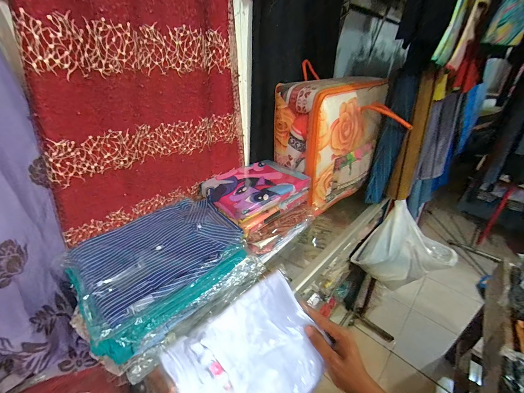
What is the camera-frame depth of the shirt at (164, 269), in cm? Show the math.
Edges: (78, 301), (225, 217)
Real size across the view ≈ 40.5 cm
Size in pixels = √((225 − 78)² + (301 − 217)²) = 169 px
Focal length ≈ 230 px
Distance from the camera = focal length × real size / size in pixels = 230 × 40.5 / 169 = 55.1 cm
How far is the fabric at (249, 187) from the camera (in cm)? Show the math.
Edges: (201, 192), (309, 178)
Real size across the view ≈ 34.7 cm
Size in pixels = √((309 − 201)² + (192 − 178)²) = 109 px
Distance from the camera = focal length × real size / size in pixels = 230 × 34.7 / 109 = 73.2 cm
